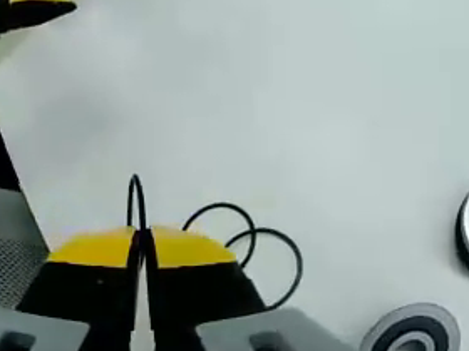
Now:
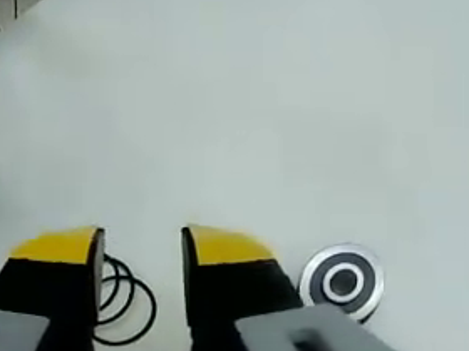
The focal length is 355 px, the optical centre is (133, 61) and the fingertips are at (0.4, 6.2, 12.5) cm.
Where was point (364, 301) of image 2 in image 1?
out of view
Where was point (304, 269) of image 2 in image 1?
[468, 199]
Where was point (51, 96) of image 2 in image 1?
[139, 35]
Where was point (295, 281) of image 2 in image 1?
[454, 215]
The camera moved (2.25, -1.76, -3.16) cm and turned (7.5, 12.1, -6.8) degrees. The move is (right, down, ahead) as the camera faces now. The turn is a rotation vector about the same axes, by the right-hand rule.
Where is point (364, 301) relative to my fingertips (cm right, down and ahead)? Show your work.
In image 1: out of view, so can't triangulate
Estimated depth ≈ 10.1 cm
Right of the camera ≈ 9.8 cm
Down from the camera ≈ 10.3 cm
Offset = (right, down, depth) - fingertips = (9.8, 10.3, 10.1) - (0.4, 6.2, 12.5) = (9.4, 4.1, -2.4) cm
Is that point where the fingertips would close? no
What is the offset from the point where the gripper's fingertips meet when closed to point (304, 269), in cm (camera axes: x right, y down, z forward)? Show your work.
In image 1: (468, 199)
Lens distortion: too large to triangulate
Estimated depth ≈ 13.1 cm
Right of the camera ≈ 7.9 cm
Down from the camera ≈ 9.8 cm
Offset = (right, down, depth) - fingertips = (7.9, 9.8, 13.1) - (0.4, 6.2, 12.5) = (7.5, 3.6, 0.6) cm
Is that point where the fingertips would close? no
